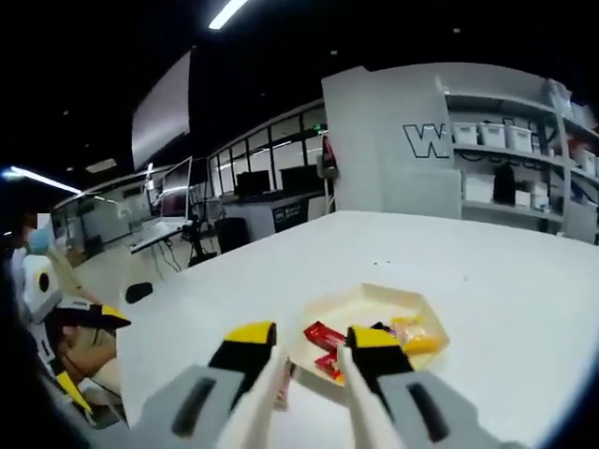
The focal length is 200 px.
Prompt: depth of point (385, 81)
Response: Somewhere near 74.7 inches.

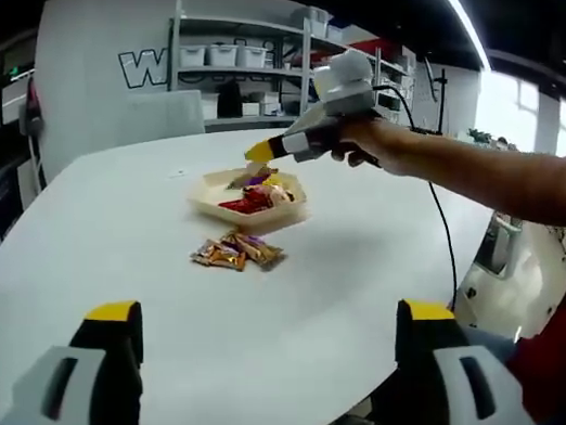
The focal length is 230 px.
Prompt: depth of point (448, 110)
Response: Somewhere near 151.8 inches.

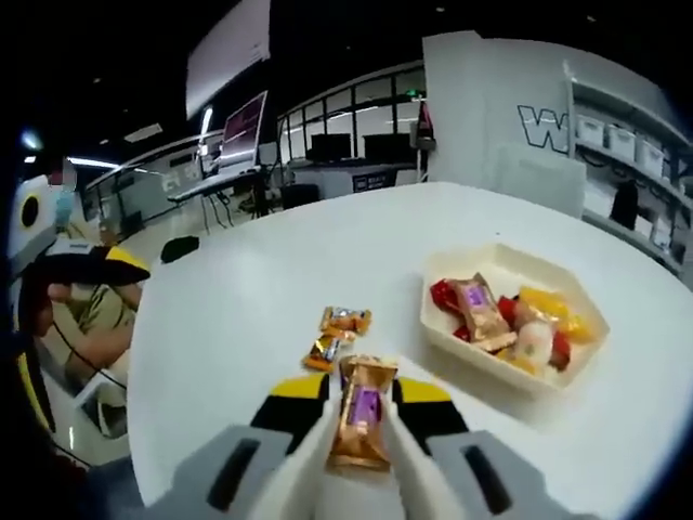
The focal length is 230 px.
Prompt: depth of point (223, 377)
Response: Somewhere near 5.7 inches.

